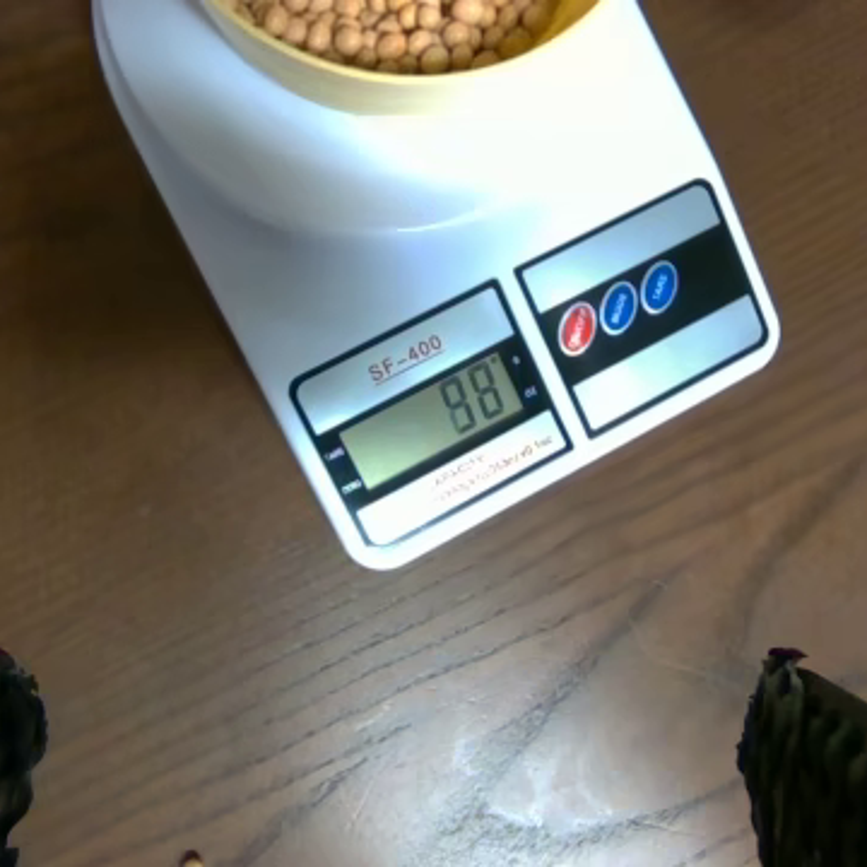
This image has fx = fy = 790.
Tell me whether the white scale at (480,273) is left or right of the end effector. Right
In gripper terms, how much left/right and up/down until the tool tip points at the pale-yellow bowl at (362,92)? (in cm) Left by 0.9 cm / up by 6.4 cm
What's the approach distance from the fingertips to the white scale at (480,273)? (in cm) About 15.1 cm
